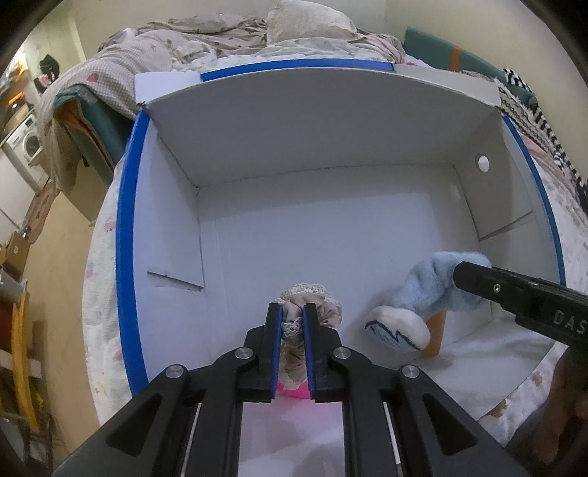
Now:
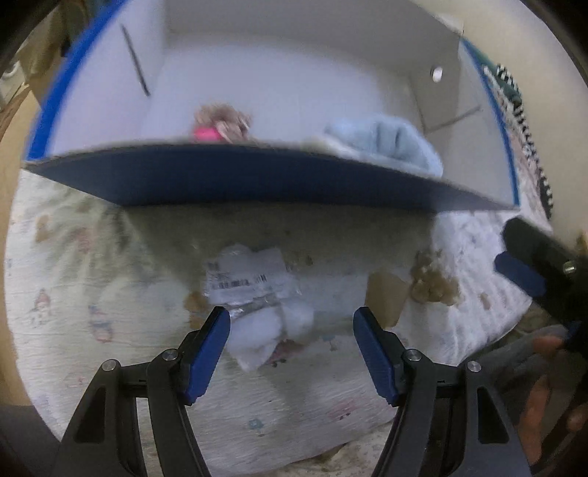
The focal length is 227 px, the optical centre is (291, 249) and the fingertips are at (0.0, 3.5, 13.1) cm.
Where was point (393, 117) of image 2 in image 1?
[447, 248]
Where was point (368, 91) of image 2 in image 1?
[418, 207]
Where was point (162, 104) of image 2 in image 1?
[223, 295]
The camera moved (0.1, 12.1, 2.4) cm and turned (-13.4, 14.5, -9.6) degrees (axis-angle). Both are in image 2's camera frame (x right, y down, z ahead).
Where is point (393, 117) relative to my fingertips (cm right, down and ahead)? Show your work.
Same point in image 1: (447, 248)
Lens distortion: too large to triangulate
Depth by eye: about 21.9 cm
Right of the camera: about 12.2 cm
Down from the camera: about -16.0 cm
From the fingertips = (right, down, depth) - fingertips = (12.2, -16.0, 21.9) - (0.0, 3.5, 13.1) = (12.2, -19.5, 8.8) cm
Would closing now pinch that exact spot? no
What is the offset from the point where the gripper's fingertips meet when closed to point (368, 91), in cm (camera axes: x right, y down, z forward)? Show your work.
Same point in image 1: (418, 207)
Lens distortion: too large to triangulate
Depth by eye: about 20.9 cm
Right of the camera: about 9.1 cm
Down from the camera: about -18.8 cm
From the fingertips = (right, down, depth) - fingertips = (9.1, -18.8, 20.9) - (0.0, 3.5, 13.1) = (9.1, -22.3, 7.8) cm
Would closing now pinch that exact spot? no
